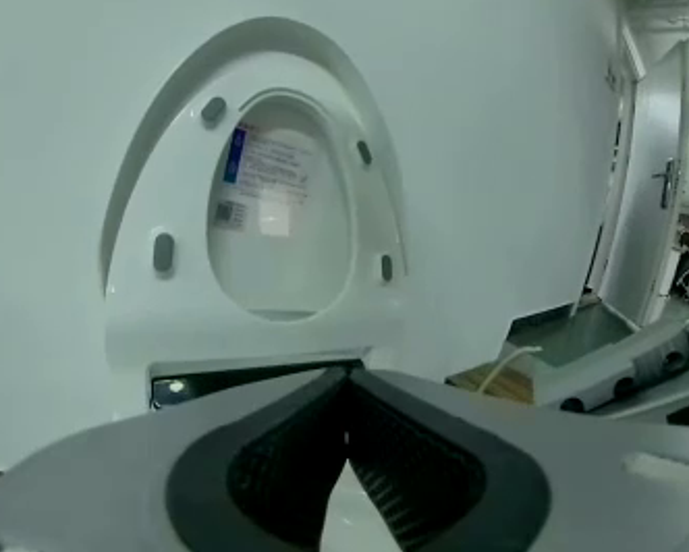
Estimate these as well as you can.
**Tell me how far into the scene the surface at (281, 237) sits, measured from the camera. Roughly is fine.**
45 cm

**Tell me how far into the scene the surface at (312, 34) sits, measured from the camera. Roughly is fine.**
39 cm

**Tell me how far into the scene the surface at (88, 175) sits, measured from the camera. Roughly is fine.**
36 cm

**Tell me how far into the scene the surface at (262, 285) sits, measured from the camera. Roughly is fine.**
44 cm

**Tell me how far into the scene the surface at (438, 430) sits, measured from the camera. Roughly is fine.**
7 cm

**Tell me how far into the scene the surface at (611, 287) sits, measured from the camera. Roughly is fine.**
219 cm

